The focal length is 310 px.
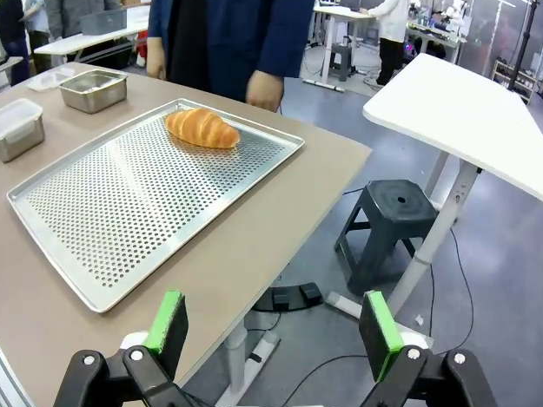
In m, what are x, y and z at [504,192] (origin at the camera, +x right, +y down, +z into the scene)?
(1.868, -0.099, 2.040)

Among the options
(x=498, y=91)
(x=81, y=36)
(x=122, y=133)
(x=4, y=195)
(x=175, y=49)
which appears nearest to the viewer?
(x=4, y=195)

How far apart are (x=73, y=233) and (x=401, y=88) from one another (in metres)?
0.898

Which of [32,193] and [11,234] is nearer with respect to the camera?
[11,234]

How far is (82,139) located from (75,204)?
20.1 centimetres

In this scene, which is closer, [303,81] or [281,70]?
[281,70]

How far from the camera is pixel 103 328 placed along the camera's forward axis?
25.4 cm

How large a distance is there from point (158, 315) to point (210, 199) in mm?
299

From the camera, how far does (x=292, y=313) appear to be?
1.224 metres

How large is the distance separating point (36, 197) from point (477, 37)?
6081 mm

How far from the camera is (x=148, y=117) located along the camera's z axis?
57.2 centimetres

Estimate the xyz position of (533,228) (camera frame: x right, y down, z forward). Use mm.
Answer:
(1936, 176, 1738)

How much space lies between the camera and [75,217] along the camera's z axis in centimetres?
35.9

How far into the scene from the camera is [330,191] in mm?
438

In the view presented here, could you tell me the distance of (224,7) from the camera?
0.659m

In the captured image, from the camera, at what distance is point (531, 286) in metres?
1.347

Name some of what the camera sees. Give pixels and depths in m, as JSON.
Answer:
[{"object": "bread", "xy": [201, 128], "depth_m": 0.480}, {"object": "tray", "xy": [108, 229], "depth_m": 0.349}]

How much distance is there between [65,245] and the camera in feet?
1.056
